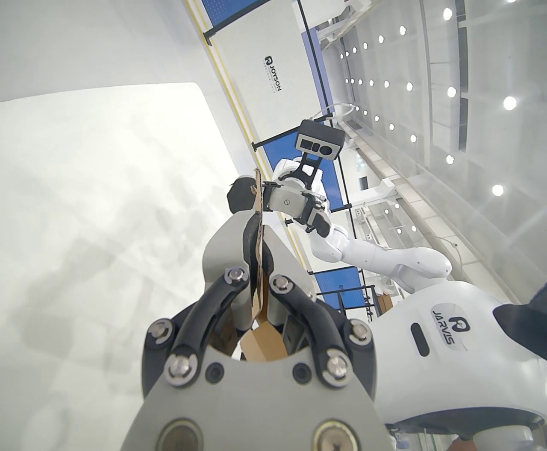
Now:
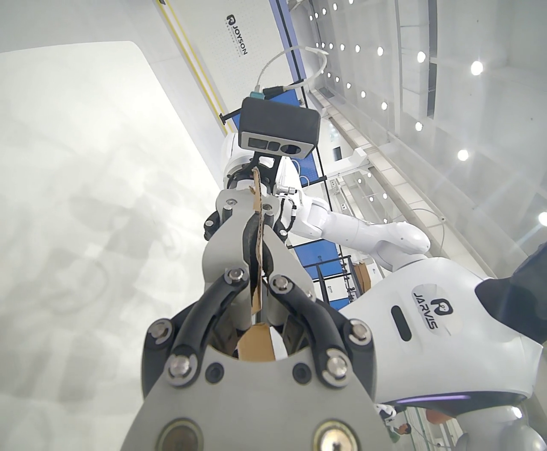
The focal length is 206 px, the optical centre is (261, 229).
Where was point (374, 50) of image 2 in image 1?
[403, 85]
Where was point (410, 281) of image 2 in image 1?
[429, 300]
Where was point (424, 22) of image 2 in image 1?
[454, 59]
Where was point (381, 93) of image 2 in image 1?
[410, 126]
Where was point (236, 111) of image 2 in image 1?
[268, 140]
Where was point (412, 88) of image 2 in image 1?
[442, 122]
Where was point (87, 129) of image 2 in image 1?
[162, 149]
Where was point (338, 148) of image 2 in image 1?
[365, 178]
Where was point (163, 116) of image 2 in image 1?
[213, 142]
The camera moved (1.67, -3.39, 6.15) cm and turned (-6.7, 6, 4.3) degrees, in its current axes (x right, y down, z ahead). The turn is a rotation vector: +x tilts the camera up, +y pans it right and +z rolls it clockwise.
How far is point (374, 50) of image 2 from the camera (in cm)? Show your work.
In image 1: (403, 85)
Lens distortion: too large to triangulate
Estimated depth ≈ 448.9 cm
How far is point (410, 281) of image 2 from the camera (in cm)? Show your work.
In image 1: (429, 300)
Lens distortion: too large to triangulate
Estimated depth ≈ 42.4 cm
